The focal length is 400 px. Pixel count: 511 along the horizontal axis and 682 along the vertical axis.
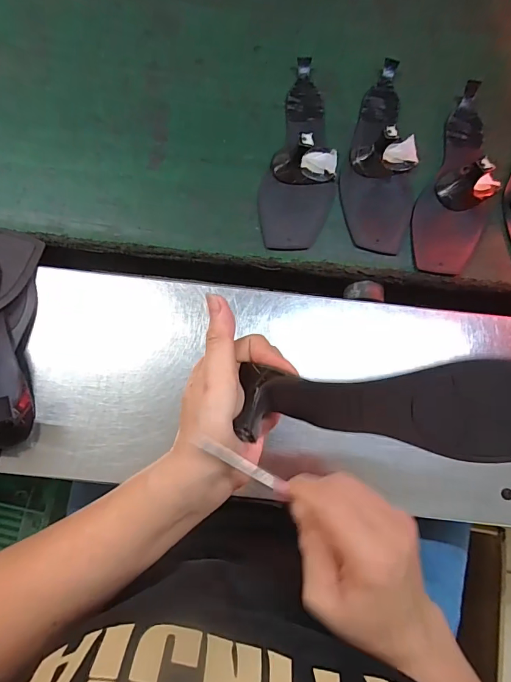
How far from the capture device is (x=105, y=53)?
0.485 metres

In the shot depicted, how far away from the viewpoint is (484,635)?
845 millimetres

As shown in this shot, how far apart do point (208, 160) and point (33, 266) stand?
0.219 metres

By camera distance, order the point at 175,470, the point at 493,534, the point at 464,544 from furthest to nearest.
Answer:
the point at 493,534 → the point at 464,544 → the point at 175,470

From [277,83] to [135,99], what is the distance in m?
0.168

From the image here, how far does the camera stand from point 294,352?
36.5 centimetres

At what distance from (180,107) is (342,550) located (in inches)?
18.89

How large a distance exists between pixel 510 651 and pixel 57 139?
1598 mm

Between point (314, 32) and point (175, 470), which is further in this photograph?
point (314, 32)

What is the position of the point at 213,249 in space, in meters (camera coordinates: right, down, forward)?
(-0.045, -0.098, 0.429)

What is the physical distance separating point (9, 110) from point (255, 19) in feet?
1.028

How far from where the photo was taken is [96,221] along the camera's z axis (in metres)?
0.432

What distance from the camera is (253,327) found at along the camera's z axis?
0.388 meters

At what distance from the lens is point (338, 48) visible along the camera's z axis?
500 millimetres

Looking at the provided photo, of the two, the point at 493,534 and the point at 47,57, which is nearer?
the point at 47,57

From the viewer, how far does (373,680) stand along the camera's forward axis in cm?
20.8

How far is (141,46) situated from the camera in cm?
49.0

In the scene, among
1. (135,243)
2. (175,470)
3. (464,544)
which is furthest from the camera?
(464,544)

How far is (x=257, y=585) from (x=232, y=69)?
53.4 cm

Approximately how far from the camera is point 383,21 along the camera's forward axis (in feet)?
1.699

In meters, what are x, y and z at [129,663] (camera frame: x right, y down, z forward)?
(-0.056, 0.144, 0.180)

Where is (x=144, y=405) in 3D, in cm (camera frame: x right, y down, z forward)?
(-10.4, 6.1, 38.0)

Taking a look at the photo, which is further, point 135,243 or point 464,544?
point 464,544
